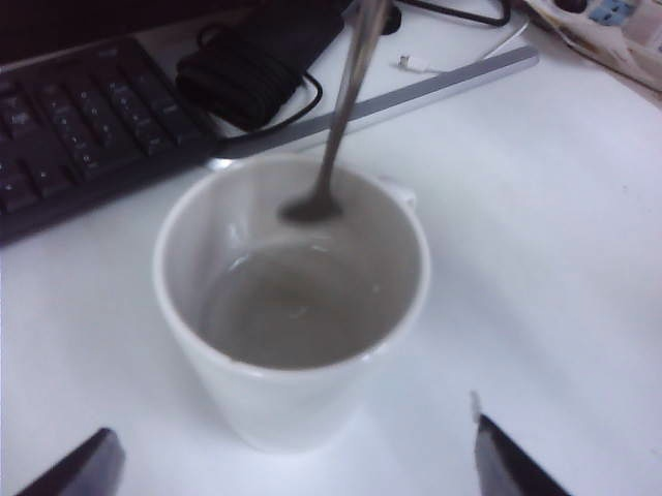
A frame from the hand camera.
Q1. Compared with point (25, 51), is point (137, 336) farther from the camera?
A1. no

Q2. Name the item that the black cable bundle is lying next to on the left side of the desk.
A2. The black keyboard

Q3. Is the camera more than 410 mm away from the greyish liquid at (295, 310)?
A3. no

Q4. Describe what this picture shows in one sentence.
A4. A white cup with liquid in it stands on a white desk with a metal utensil held over its opening, near a black keyboard and some cables.

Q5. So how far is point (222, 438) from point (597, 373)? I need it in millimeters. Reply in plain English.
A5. Estimated: 206 mm.

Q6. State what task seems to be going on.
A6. A spoon-like utensil seems to be being used to stir the liquid in a cup.

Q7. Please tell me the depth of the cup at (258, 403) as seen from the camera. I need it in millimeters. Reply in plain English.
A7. 146 mm from the camera.

